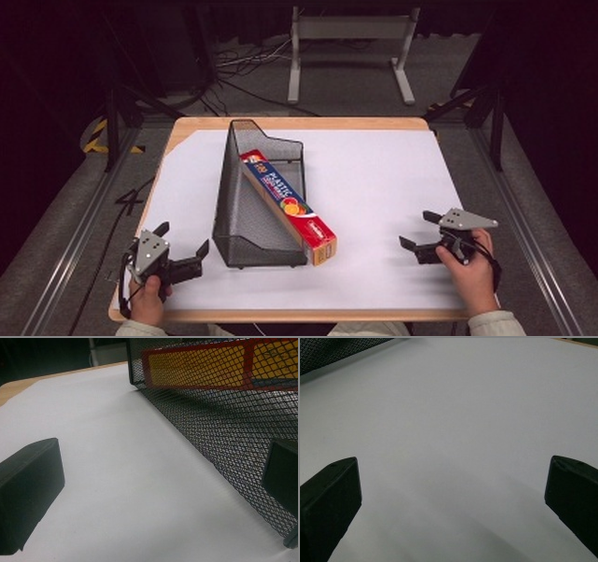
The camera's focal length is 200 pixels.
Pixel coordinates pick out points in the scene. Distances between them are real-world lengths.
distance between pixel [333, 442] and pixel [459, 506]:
12.3 centimeters
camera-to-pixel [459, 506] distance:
14.0 centimeters
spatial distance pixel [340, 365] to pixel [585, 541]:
31.1 centimeters
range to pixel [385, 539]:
12.1 centimeters
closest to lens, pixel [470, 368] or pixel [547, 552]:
pixel [547, 552]
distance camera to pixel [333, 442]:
17.2 centimeters
